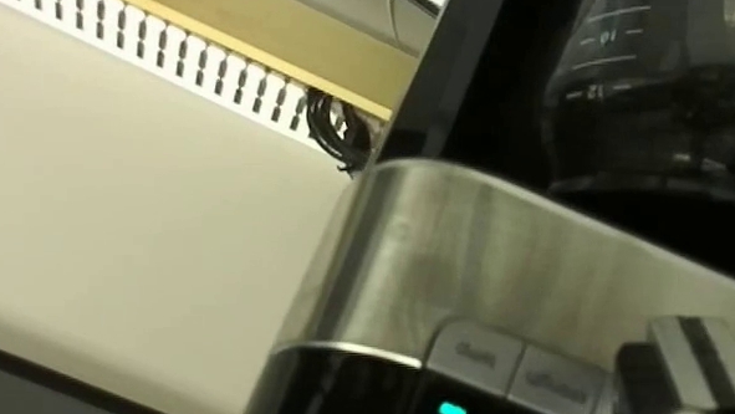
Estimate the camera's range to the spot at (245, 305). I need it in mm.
It's roughly 585mm from the lens.
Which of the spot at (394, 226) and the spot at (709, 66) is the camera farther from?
The spot at (709, 66), I'd say.
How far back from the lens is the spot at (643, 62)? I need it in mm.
257mm.
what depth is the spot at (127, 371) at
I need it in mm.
555mm from the camera.
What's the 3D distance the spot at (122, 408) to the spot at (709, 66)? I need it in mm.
The distance is about 403mm.
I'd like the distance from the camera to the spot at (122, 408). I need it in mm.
About 540mm from the camera.
